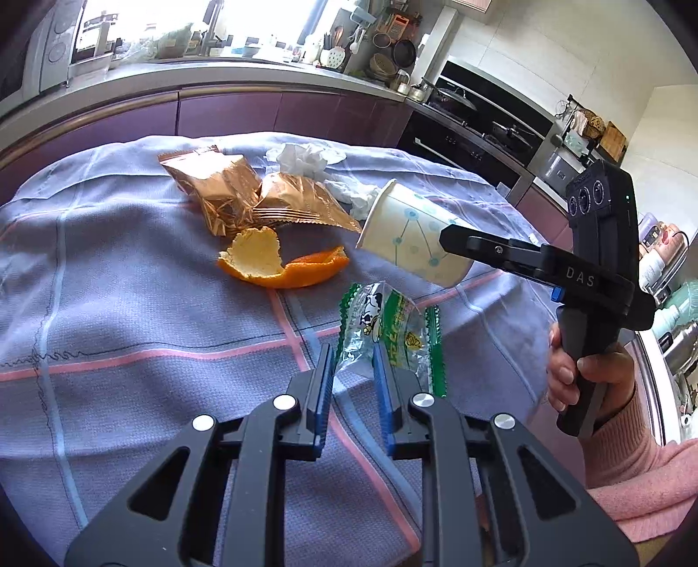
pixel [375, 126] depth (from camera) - 132.1 cm
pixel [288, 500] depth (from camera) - 9.3 cm
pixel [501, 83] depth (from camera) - 132.0 cm
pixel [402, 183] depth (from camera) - 39.4 cm
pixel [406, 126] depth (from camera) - 144.9 cm
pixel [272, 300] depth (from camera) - 17.0 cm
